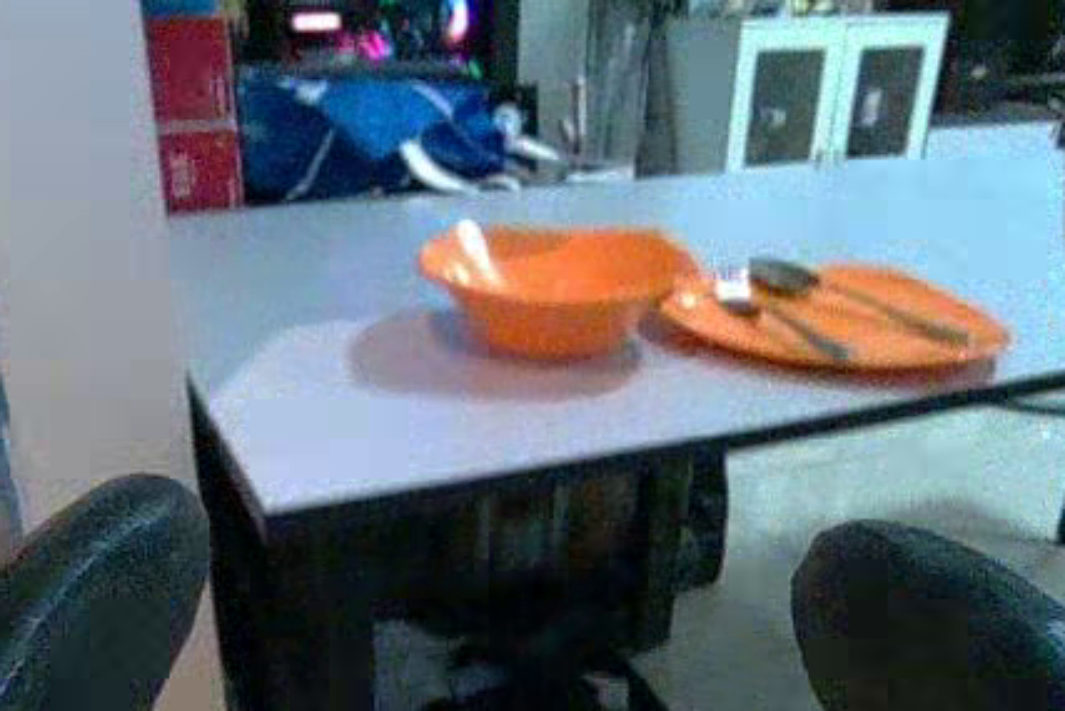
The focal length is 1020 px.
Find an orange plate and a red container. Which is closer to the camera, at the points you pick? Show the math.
Orange plate: pixel (884, 348), depth: about 62.6 cm
Red container: pixel (190, 48), depth: about 101.5 cm
Comparison: 62.6 < 101.5
Closer to the camera: orange plate
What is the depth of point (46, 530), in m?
0.088
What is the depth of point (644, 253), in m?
0.709
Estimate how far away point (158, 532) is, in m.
0.095
